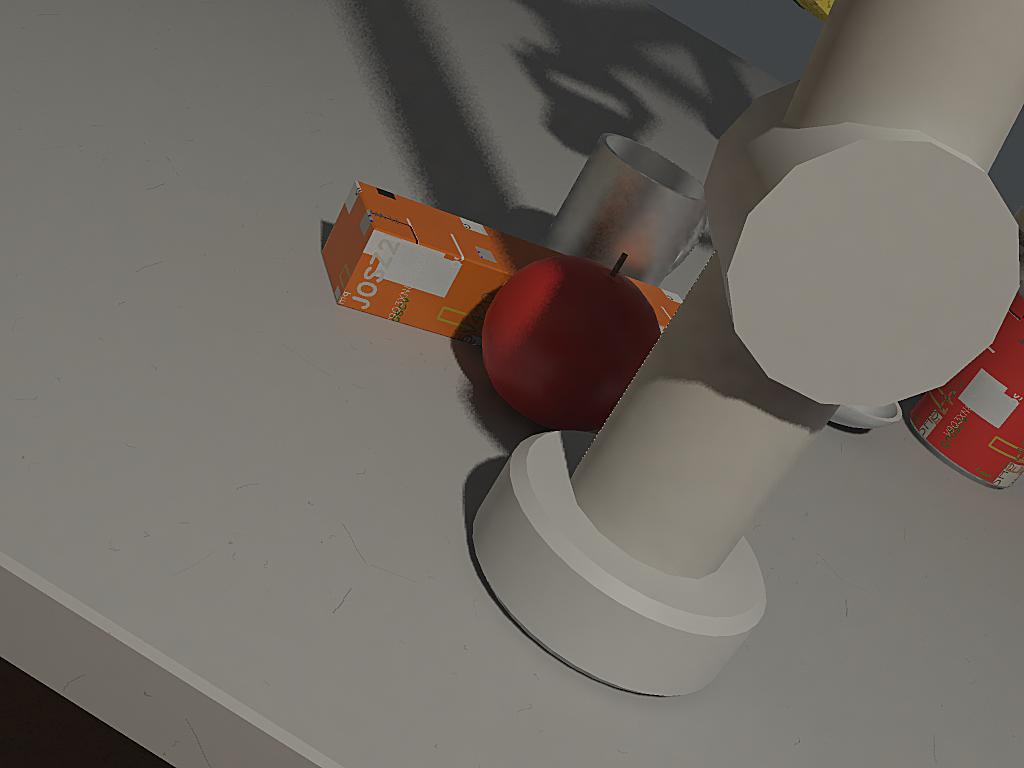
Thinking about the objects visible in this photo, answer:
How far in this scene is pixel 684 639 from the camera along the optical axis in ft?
1.132

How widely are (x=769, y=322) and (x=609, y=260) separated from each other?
0.276m

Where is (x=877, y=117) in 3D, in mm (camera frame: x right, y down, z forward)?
(94, -68, 295)

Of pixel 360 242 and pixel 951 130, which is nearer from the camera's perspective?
pixel 951 130

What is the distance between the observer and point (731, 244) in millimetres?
304

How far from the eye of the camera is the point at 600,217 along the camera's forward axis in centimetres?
57.2

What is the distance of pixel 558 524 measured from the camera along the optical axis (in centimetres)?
35.1

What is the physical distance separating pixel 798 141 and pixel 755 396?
72 millimetres

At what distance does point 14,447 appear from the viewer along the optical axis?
31.6cm

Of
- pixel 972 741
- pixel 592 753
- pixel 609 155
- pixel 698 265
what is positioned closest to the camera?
pixel 592 753

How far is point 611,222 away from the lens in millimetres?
570

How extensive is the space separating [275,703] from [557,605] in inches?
3.76

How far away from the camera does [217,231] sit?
48.3 cm

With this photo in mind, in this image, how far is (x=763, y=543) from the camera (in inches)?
19.27

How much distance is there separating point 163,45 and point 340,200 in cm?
15.7

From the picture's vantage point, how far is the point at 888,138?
0.931 feet

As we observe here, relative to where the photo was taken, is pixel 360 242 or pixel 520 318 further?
pixel 360 242

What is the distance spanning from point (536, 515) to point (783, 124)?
0.445 ft

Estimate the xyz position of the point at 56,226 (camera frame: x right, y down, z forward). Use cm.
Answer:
(-16.8, -5.8, 42.4)

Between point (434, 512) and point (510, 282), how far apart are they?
11.5 centimetres

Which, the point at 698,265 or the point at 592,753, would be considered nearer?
the point at 592,753

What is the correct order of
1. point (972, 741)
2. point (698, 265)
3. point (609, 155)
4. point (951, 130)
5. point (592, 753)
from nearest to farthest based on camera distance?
point (951, 130), point (592, 753), point (972, 741), point (609, 155), point (698, 265)

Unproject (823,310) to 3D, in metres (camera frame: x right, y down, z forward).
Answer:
(0.082, -0.019, 0.303)
